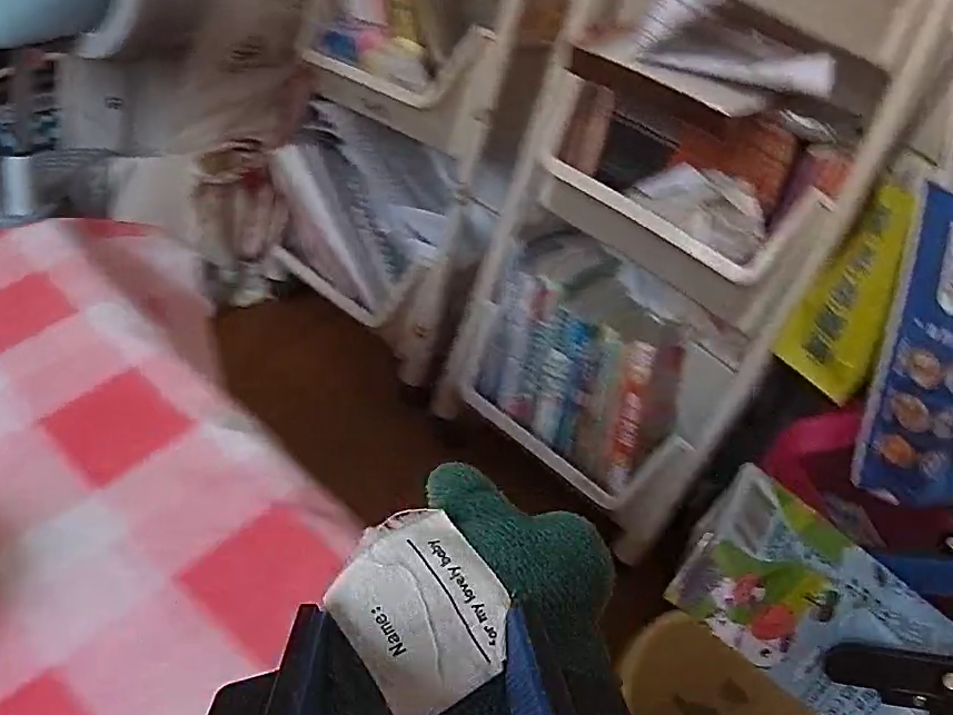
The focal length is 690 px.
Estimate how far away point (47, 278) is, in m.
0.344
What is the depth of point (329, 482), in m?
0.863
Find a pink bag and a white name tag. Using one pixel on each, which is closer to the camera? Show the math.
Pink bag: at (827, 442), depth ~ 47.2 cm
White name tag: at (422, 625), depth ~ 11.4 cm
Comparison: 11.4 < 47.2
Answer: white name tag
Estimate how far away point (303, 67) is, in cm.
83.7
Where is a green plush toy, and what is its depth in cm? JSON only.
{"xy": [555, 569], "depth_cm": 12.5}
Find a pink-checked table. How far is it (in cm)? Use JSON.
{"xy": [60, 442], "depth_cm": 27.3}
